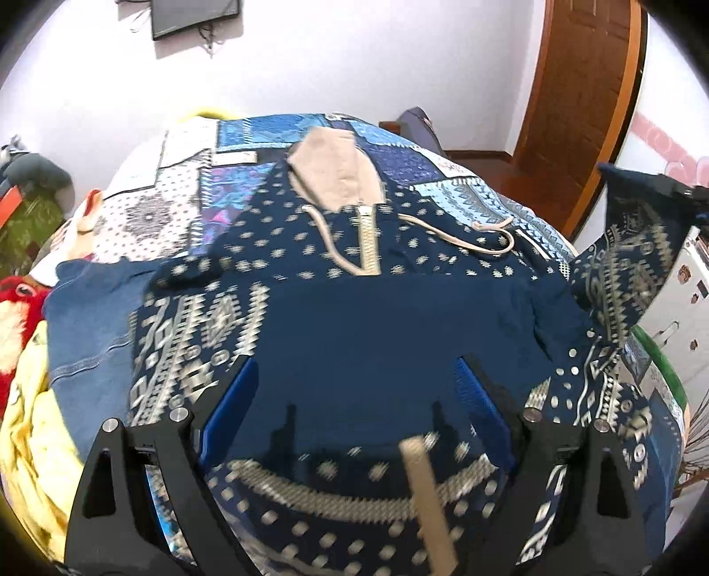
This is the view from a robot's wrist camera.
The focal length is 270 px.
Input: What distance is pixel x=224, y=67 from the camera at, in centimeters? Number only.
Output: 83.0
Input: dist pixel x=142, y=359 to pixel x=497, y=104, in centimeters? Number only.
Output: 222.2
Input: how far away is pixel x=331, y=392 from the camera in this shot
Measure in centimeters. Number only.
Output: 18.0
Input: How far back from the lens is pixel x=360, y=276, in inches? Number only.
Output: 9.1
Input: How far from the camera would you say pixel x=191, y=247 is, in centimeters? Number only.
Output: 31.9
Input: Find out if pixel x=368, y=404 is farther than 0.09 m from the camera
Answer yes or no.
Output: yes
